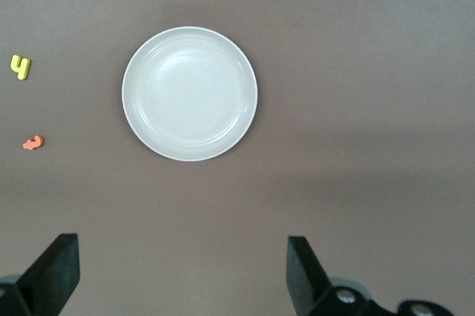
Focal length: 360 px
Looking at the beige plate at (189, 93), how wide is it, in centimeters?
20.0cm
